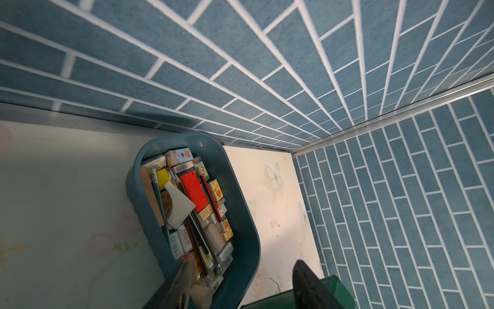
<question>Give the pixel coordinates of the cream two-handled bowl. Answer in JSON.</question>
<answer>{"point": null}</answer>
